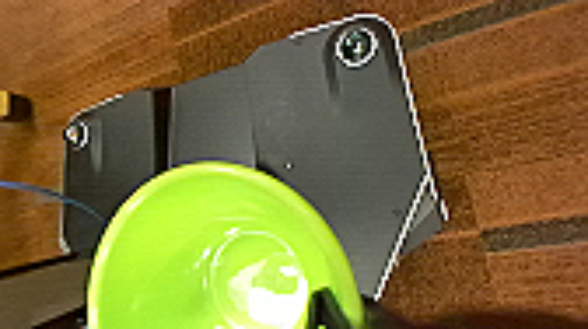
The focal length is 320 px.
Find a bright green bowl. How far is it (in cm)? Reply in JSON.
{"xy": [218, 253], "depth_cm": 17.3}
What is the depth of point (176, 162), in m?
0.57
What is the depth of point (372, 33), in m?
0.43
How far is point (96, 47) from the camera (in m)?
0.98
